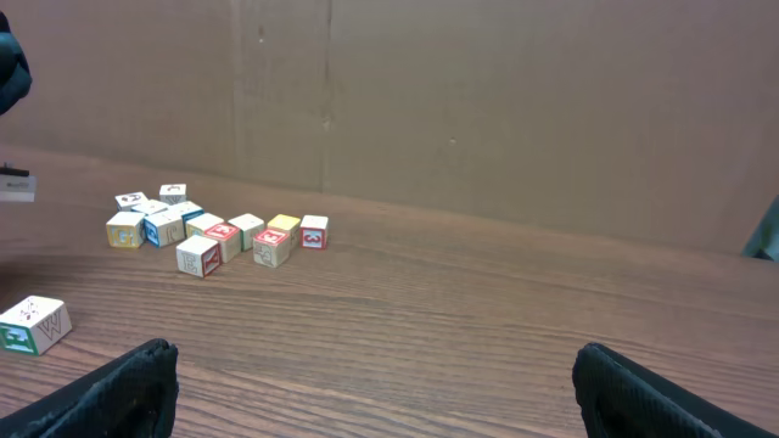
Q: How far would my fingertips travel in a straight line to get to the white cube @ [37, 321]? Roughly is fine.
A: Approximately 33 cm.
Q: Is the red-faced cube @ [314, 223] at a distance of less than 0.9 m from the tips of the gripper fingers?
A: yes
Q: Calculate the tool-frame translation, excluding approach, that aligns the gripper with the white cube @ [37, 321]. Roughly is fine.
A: Left: 26 cm, down: 12 cm.
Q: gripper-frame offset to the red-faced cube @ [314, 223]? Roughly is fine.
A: Left: 9 cm, down: 13 cm, forward: 36 cm.
